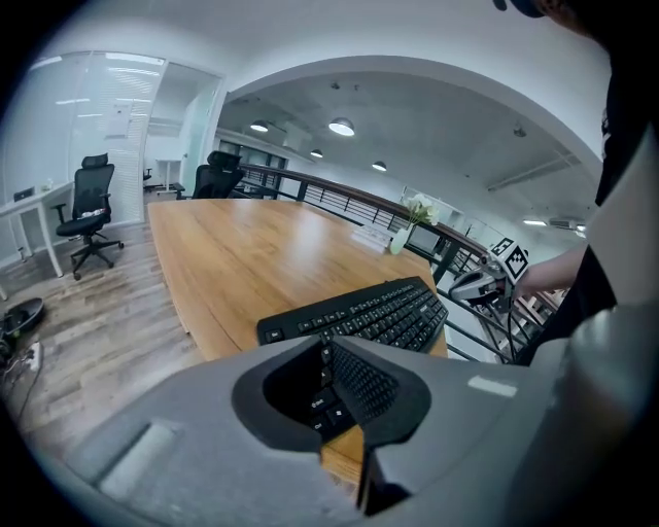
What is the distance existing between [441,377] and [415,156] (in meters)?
5.899

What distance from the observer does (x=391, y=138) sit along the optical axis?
3.822 metres

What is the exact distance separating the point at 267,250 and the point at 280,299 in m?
0.172

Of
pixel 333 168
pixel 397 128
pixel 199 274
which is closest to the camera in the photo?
pixel 199 274

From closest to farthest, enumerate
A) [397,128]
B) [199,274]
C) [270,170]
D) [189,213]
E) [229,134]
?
[199,274], [189,213], [270,170], [397,128], [229,134]

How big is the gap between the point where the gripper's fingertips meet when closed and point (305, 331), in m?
0.088

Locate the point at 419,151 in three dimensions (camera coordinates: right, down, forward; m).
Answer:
(2.693, -3.407, 3.758)

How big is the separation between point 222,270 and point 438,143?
5.336 metres

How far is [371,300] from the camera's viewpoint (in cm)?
28.0

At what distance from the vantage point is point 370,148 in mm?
4681

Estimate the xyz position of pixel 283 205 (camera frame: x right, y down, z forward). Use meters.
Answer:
(-0.293, -0.355, 0.896)

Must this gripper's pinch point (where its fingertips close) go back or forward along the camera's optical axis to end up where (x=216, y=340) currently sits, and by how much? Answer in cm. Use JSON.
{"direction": "forward", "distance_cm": 4.2}

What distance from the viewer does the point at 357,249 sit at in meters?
0.606

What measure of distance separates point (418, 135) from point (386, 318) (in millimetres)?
5198

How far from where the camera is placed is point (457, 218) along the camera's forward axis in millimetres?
4791

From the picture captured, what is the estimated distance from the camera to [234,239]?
370mm

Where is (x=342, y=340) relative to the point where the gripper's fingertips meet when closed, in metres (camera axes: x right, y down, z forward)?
(-0.001, -0.001, -0.012)

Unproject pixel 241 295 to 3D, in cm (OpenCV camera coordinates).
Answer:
(-14.5, 5.3, 22.7)

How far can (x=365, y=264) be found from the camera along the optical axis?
0.506 metres

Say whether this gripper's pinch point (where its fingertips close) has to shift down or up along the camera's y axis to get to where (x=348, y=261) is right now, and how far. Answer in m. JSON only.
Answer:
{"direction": "up", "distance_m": 0.057}

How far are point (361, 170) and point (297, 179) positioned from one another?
19.083 feet

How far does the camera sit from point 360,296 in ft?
0.911

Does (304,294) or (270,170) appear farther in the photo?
(270,170)

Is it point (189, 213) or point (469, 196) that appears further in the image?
point (469, 196)

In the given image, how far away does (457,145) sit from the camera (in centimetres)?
273.5

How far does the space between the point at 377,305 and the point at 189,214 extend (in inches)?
24.67

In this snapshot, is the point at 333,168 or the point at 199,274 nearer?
the point at 199,274
